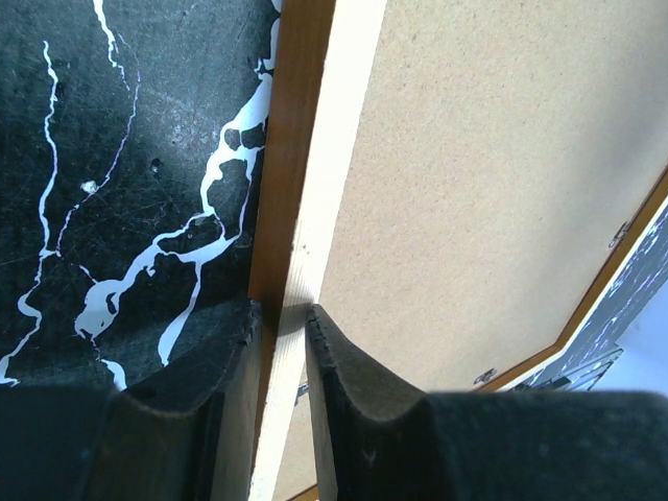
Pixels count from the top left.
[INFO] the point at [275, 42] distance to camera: 0.111 m
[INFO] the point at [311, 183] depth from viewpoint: 0.120 m
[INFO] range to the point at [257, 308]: 0.134 m
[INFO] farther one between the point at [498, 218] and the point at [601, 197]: the point at [601, 197]
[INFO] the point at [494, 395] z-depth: 0.035 m
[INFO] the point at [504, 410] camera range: 0.034 m
